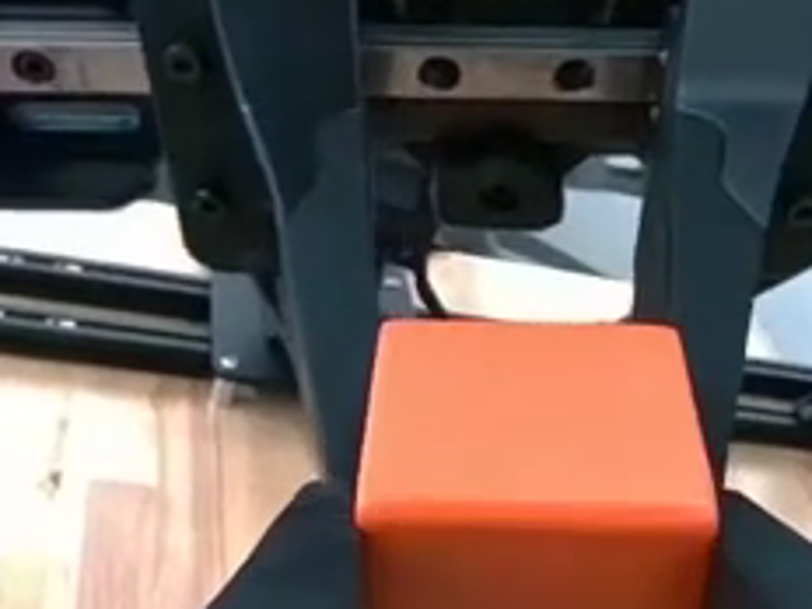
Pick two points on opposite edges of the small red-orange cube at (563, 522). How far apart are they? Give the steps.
Real size ≈ 3.1 cm
Edges: (357, 517), (714, 527)
Size in the image = sqrt((714 - 357)^2 + (527 - 517)^2) = 357 px
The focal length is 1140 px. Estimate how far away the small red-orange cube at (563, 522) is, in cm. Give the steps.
Distance from the camera = focal length * real size / size in the image = 1140 * 3.1 / 357 = 9.9 cm
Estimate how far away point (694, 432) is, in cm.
10.5
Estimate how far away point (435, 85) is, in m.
0.181
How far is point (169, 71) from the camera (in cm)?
17.0
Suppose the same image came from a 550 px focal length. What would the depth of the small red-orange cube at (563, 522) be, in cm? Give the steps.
Distance from the camera = focal length * real size / size in the image = 550 * 3.1 / 357 = 4.8 cm
